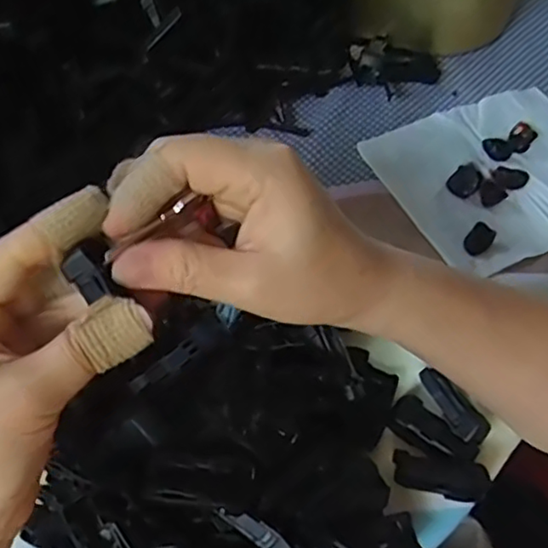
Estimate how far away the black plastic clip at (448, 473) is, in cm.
33.6
